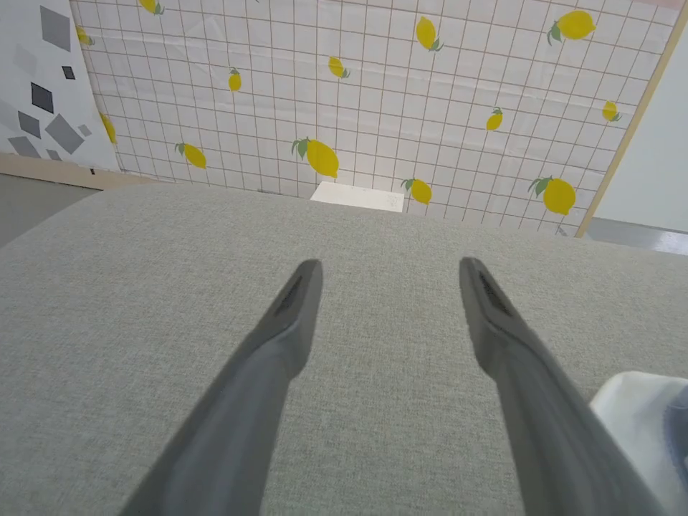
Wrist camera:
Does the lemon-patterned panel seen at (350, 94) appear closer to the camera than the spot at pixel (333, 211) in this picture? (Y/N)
N.
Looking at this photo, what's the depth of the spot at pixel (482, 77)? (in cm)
69.9 centimeters.
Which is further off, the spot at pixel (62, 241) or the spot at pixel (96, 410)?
The spot at pixel (62, 241).
